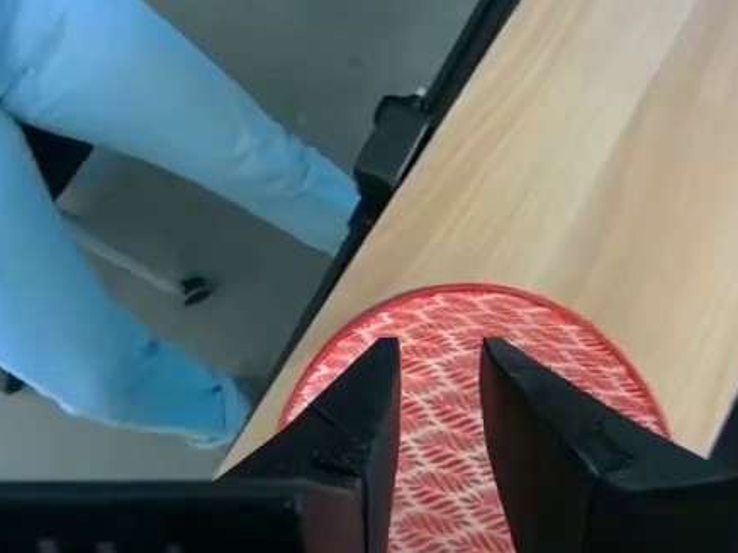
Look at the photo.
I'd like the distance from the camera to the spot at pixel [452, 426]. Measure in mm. Roughly 189 millimetres.
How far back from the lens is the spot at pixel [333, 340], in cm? Its depth is about 17.3 centimetres.
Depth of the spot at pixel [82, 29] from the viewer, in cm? 58.4 centimetres, roughly.
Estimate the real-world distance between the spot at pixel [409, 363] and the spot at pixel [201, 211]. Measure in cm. 99.6 centimetres
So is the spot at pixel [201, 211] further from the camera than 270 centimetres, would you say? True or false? False
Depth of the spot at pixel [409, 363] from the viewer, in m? That's 0.176 metres.
